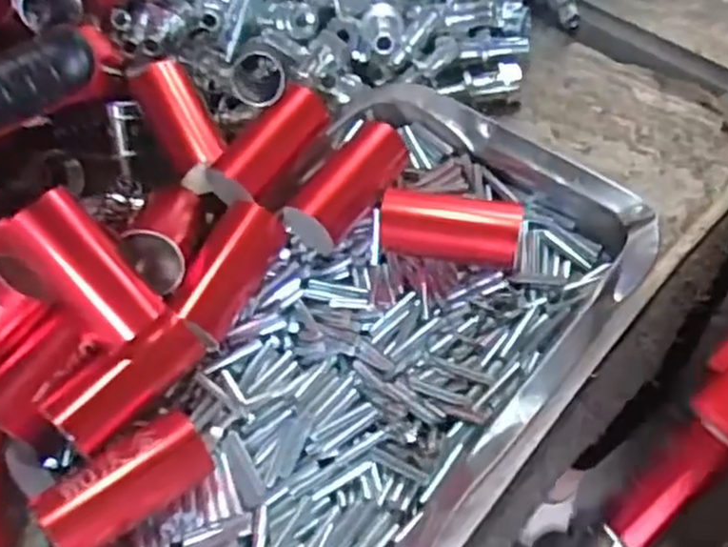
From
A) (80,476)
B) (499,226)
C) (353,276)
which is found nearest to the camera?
(80,476)

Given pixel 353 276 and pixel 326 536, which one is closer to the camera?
pixel 326 536

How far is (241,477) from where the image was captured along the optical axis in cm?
31.0

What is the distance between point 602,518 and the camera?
32.8 cm

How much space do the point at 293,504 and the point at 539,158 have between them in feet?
0.61

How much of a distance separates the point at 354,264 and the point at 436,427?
0.09 m

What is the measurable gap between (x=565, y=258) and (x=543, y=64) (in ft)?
0.46

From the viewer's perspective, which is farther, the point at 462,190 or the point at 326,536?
the point at 462,190

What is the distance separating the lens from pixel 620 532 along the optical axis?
32.1cm

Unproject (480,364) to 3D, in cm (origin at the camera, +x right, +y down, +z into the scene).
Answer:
(4.9, 3.9, 31.8)

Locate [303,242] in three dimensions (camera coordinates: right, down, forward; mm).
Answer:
(-28, -14, 354)

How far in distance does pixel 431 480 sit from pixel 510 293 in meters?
0.09

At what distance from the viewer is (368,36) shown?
16.22 inches

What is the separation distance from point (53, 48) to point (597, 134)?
272mm

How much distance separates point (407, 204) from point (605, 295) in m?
0.09

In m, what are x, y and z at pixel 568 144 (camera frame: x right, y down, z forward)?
(0.106, -0.067, 0.386)

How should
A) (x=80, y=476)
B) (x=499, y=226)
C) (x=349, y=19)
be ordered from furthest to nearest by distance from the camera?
(x=349, y=19) > (x=499, y=226) > (x=80, y=476)

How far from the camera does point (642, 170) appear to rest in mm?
366

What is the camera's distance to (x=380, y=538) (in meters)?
0.29

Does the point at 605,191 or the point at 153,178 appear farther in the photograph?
the point at 153,178

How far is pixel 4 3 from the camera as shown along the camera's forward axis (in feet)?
1.29

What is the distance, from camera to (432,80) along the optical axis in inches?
16.05

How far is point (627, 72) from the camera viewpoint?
40.1 cm
